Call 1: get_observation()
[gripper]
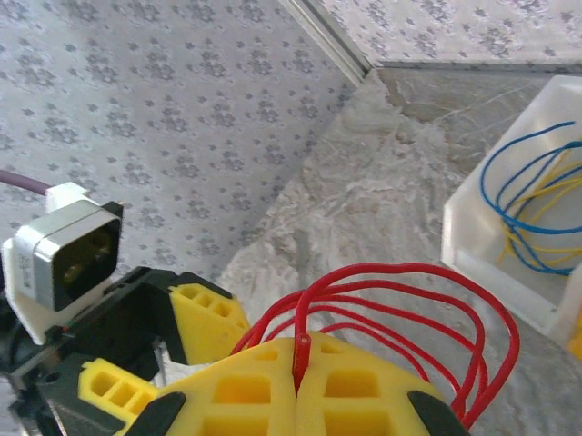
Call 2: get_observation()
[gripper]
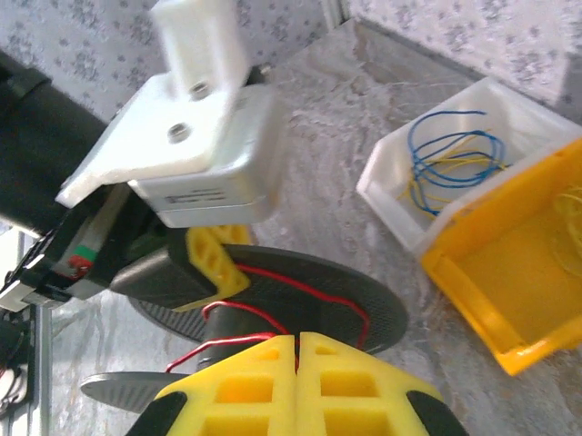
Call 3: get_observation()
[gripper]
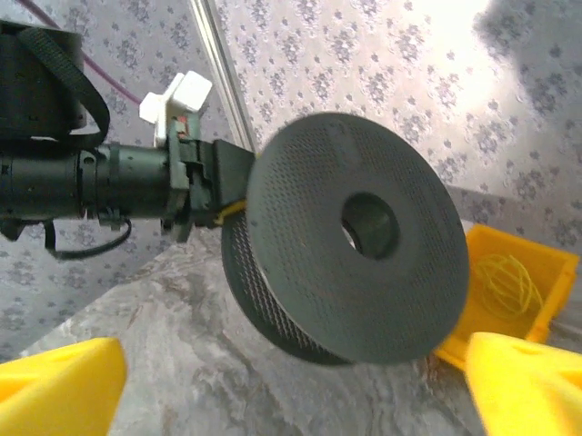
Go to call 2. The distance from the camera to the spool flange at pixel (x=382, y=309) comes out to 21.8 centimeters.
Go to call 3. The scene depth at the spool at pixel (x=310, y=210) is 24.2 centimeters.
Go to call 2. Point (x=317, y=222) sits 45.6 centimeters from the camera.
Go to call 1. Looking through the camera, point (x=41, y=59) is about 51.3 centimeters away.
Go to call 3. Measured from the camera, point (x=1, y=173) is 20.7 centimeters away.
